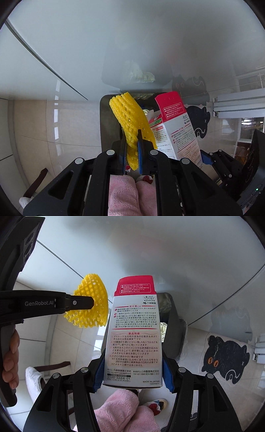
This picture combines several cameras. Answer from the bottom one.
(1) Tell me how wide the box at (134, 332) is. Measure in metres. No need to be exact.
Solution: 0.06 m
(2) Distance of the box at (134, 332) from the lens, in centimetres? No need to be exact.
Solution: 10 cm
